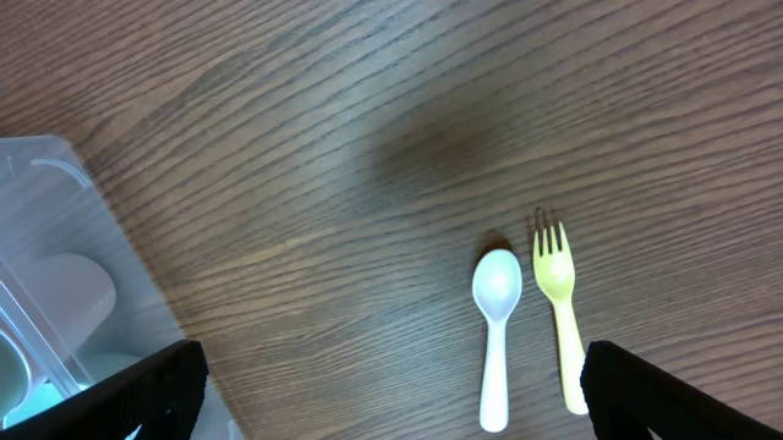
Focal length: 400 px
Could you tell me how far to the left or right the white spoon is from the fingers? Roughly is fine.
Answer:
Right: 0.07 m
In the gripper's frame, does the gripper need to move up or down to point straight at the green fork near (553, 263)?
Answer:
Down
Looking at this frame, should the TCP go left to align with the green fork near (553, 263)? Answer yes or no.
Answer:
No
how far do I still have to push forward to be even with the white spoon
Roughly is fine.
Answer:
0.15 m
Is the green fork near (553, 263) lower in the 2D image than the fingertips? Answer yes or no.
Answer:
No
